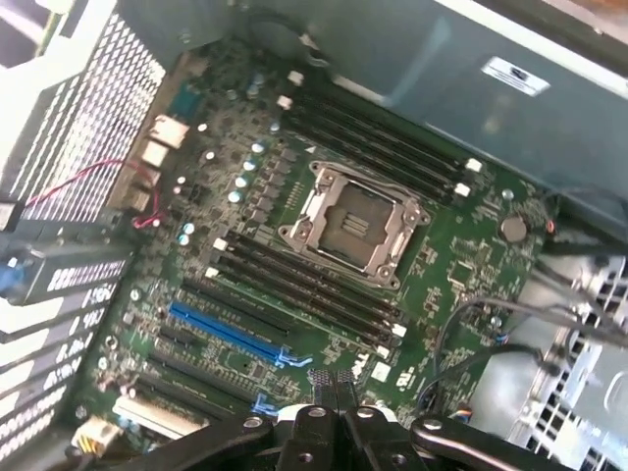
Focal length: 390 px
<question>How far away does the processor socket at column 353, row 221 sit from the point where this was shot?
[1] 0.30 m [2] 0.45 m</question>
<answer>1</answer>
<question>Depth to the surface at column 148, row 327, please.
[1] 1.43 m [2] 0.66 m [3] 0.14 m [4] 0.30 m</question>
<answer>4</answer>
<question>Which one is closer to the lens, the surface at column 378, row 25 or the surface at column 231, row 403, in this image?
[1] the surface at column 378, row 25 [2] the surface at column 231, row 403</question>
<answer>1</answer>
<question>Please tell me the depth of the surface at column 572, row 34 as seen from the camera.
[1] 0.44 m [2] 0.16 m [3] 0.26 m</question>
<answer>2</answer>
